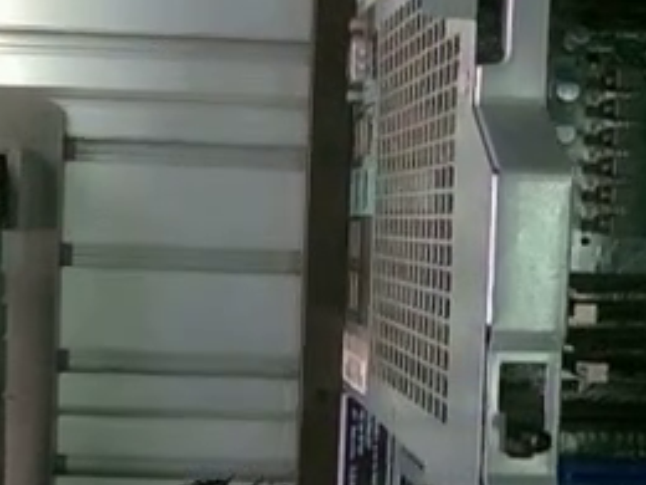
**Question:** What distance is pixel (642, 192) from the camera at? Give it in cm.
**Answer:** 37.4 centimetres

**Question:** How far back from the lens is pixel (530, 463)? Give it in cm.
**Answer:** 21.3 centimetres

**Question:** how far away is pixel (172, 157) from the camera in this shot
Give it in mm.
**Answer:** 366 millimetres

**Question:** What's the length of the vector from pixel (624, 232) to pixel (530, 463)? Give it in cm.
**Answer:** 18.0 centimetres

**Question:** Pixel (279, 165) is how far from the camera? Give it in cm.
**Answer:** 37.1 centimetres

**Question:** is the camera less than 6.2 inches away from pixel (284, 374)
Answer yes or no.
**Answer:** no

